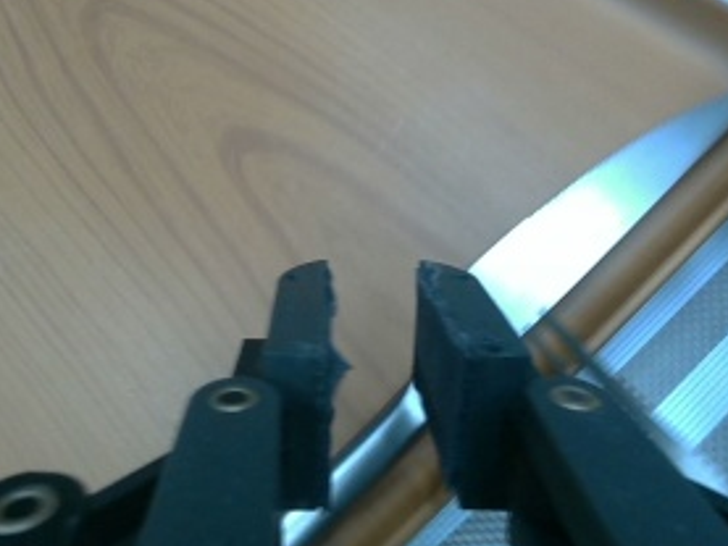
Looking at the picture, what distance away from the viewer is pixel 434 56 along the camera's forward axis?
0.179 metres

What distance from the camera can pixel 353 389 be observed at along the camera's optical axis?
0.144 metres

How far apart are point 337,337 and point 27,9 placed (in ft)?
0.588

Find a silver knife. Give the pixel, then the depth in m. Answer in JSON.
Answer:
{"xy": [597, 211], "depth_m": 0.150}

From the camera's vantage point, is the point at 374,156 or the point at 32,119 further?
the point at 32,119

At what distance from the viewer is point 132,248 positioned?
165mm

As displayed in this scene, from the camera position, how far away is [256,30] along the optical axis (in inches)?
7.52

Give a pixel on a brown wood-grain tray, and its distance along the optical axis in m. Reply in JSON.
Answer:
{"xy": [98, 132], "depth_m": 0.183}

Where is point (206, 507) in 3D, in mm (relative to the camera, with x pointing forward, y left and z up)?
(52, 15, -22)

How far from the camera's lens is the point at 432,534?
13.2cm

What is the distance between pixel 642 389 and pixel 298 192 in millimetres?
103

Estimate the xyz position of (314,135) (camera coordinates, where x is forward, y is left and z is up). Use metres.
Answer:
(0.173, 0.015, 0.042)

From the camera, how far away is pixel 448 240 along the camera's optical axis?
0.511 ft

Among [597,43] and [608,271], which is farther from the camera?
[597,43]

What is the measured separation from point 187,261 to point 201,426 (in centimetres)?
10.6

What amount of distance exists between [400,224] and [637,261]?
0.060 meters

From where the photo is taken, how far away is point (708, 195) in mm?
149

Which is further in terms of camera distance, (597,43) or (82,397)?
(597,43)

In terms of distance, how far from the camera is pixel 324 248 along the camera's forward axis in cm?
15.9
